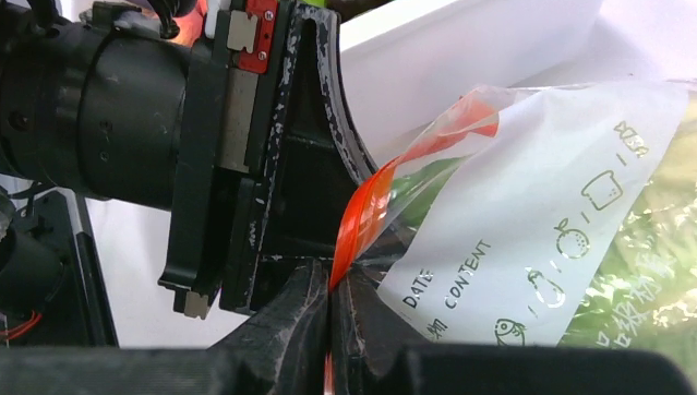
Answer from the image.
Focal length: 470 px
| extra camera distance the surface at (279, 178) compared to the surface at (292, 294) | 2.9 cm |
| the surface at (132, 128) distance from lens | 14.0 cm |
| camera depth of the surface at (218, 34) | 12.3 cm |
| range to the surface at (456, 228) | 13.6 cm |
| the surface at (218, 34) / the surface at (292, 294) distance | 7.0 cm |
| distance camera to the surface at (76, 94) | 13.8 cm |
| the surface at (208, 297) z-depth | 14.4 cm |
